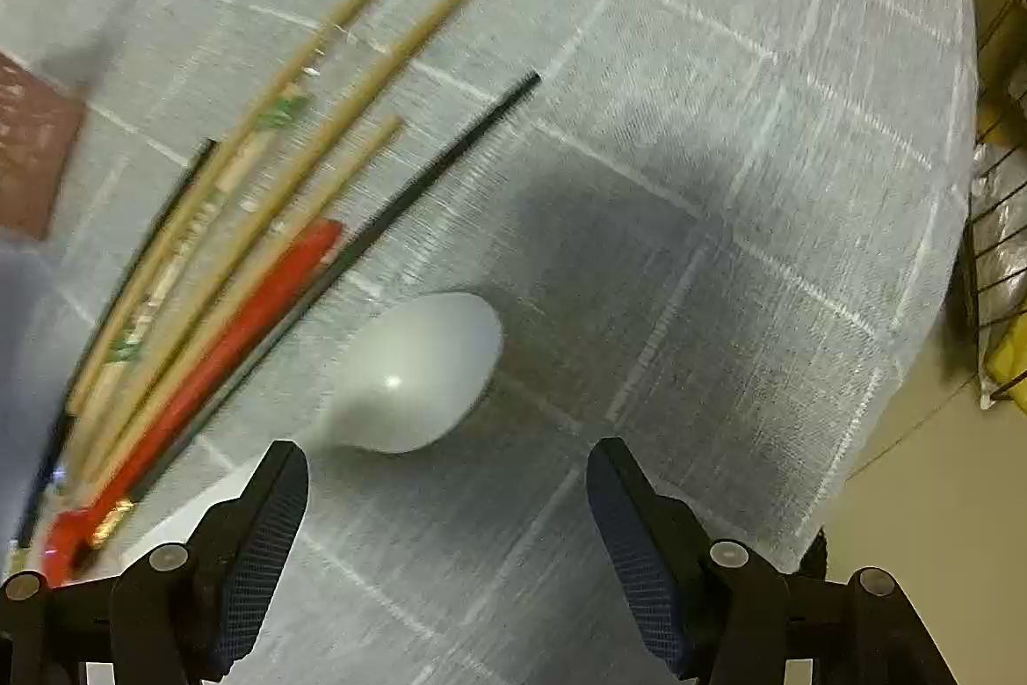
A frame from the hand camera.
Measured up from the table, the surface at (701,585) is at 6.9 cm.
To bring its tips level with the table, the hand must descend 1.8 cm.
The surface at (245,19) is 0.0 cm above the table.
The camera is 15.0 cm above the table.
